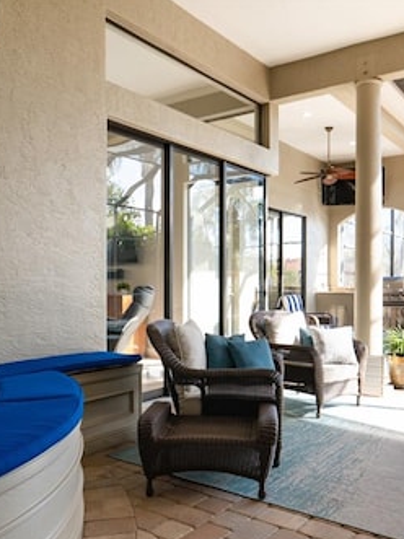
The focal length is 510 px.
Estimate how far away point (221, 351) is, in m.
3.84
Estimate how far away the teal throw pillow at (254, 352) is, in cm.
387.0
